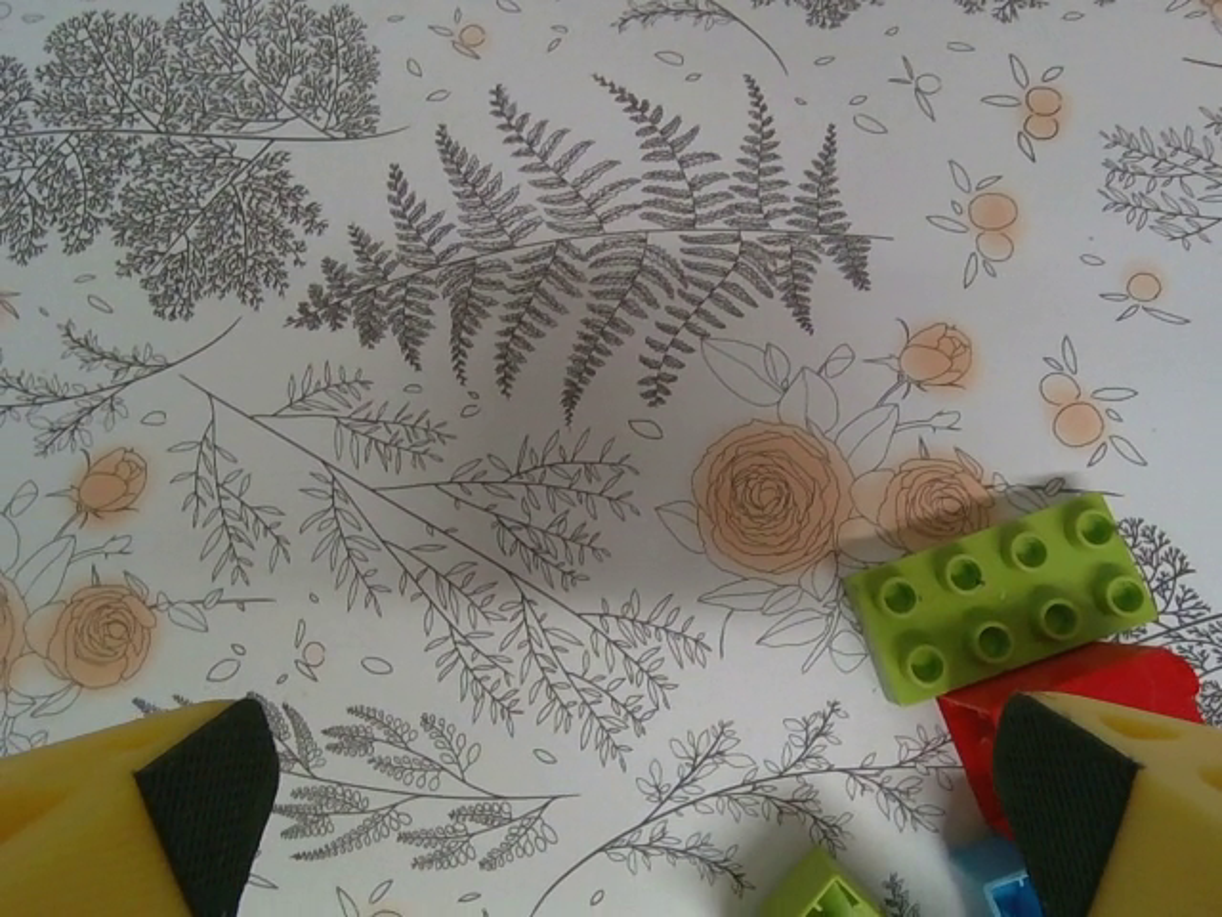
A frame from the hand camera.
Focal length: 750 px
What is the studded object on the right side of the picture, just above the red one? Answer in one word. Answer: Brick
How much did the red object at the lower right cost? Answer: I can't tell its price from the photo.
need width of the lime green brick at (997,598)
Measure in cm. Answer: About 3.1 centimetres.
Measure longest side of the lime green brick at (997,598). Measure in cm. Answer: About 6.5 centimetres.
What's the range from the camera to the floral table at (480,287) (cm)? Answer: About 20.3 centimetres.
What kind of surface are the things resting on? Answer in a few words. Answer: A white surface with botanical drawings
